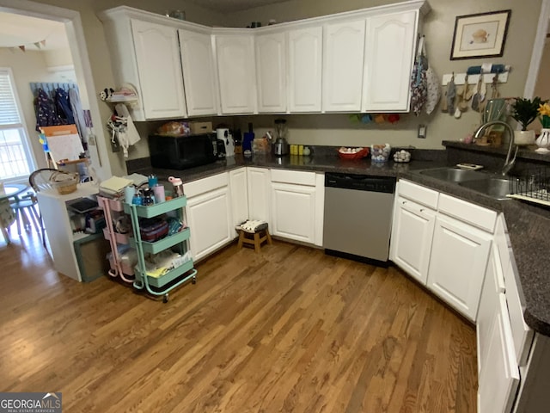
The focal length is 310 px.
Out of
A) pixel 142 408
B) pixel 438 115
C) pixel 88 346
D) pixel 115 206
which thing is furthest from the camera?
pixel 438 115

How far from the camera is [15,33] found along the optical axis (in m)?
3.69

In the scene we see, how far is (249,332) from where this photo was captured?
207cm

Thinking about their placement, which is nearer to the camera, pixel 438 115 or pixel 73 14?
pixel 73 14

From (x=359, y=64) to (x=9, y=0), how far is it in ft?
8.65

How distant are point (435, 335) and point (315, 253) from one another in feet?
4.50

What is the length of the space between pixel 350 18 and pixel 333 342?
2.63 metres

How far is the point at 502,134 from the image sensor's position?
2490 millimetres

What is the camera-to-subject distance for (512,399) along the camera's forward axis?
3.13 ft

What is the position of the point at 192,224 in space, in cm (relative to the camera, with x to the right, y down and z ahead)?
(-73, 16, 274)

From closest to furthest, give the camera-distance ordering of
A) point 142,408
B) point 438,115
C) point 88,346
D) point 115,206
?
point 142,408 < point 88,346 < point 115,206 < point 438,115

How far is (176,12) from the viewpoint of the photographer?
9.27 feet

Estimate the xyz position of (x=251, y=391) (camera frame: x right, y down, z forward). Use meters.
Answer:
(-0.13, 0.99, 1.65)

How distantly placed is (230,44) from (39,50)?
4.25 meters

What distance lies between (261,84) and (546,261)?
286cm

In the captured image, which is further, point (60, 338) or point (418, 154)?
point (418, 154)

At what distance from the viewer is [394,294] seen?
244 centimetres

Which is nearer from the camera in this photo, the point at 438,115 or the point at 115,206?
the point at 115,206

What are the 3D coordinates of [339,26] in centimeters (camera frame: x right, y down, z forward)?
(57, -161, 274)

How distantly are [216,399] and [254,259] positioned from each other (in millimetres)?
1543

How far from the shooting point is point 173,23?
2.66 metres

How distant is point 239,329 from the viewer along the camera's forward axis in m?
2.11

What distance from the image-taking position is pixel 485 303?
1.70 meters
